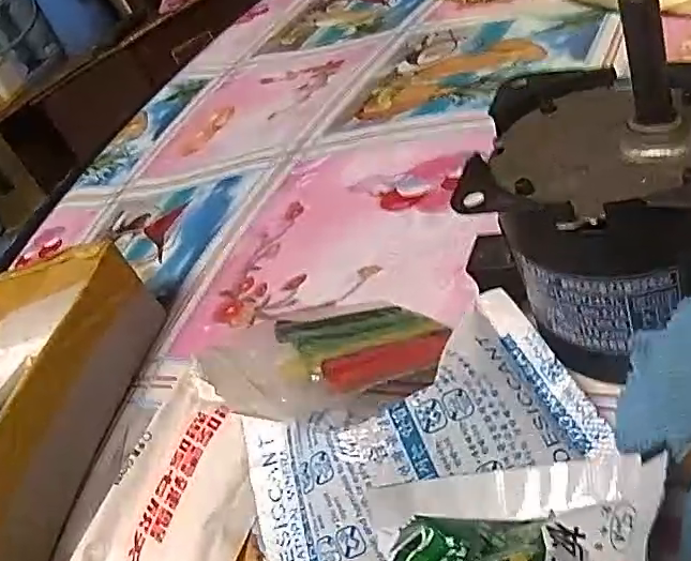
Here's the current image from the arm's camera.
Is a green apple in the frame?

Nope

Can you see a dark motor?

Yep

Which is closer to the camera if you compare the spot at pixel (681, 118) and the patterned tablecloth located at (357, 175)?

The spot at pixel (681, 118)

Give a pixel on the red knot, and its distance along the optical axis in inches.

Not visible

